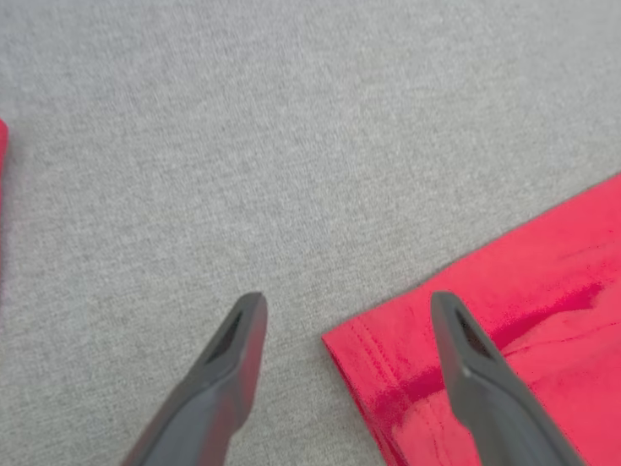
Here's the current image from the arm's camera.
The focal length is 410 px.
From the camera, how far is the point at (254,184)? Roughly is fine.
Roughly 0.19 m.
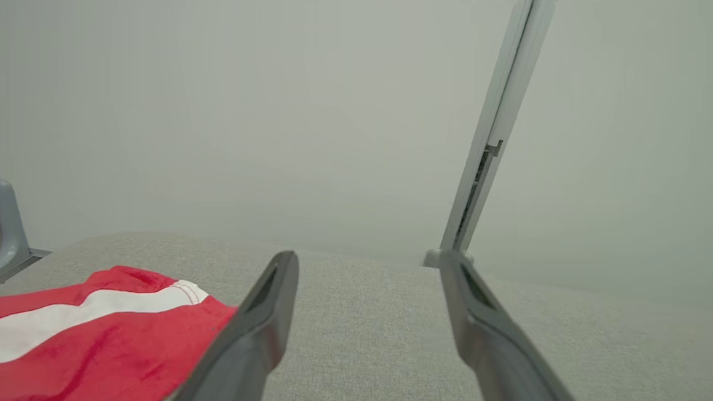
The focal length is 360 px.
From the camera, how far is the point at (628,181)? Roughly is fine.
Roughly 0.72 m.
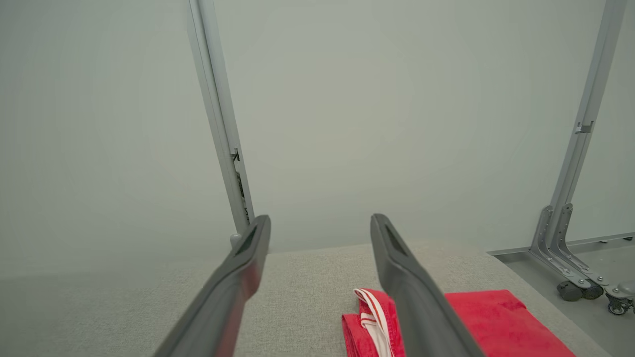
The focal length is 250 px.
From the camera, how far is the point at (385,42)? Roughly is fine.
Roughly 0.61 m.
